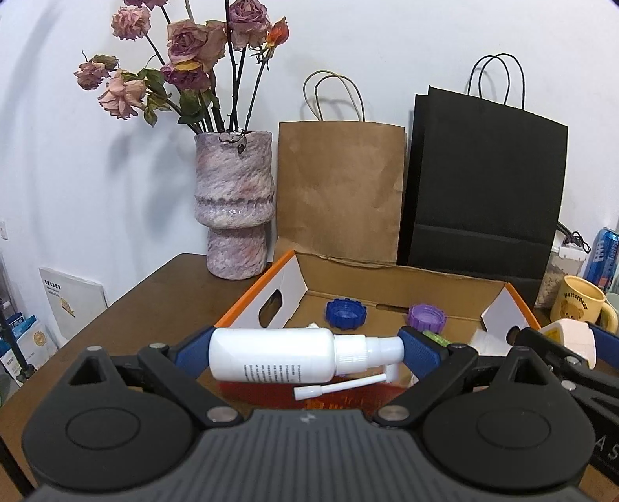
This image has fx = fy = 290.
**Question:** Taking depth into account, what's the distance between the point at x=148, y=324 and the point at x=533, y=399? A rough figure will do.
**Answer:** roughly 41 cm

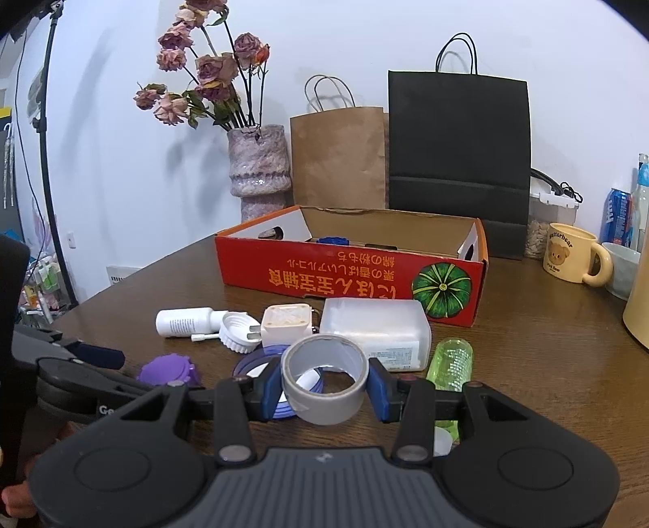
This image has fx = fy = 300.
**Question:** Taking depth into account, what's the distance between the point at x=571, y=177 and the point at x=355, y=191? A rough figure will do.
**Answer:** roughly 49 cm

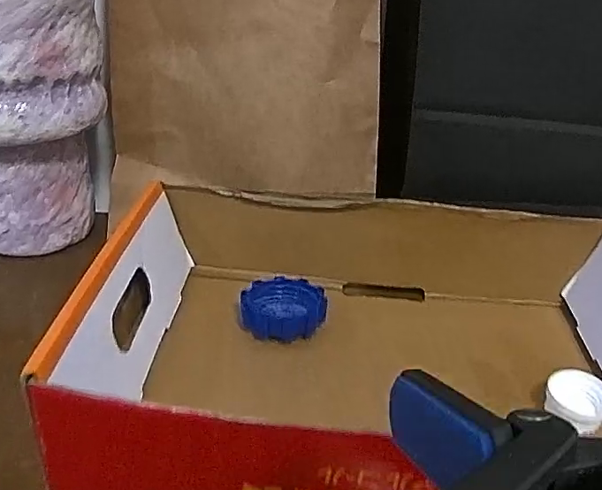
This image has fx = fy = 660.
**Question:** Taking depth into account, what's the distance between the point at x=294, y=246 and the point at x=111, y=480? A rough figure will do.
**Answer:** roughly 24 cm

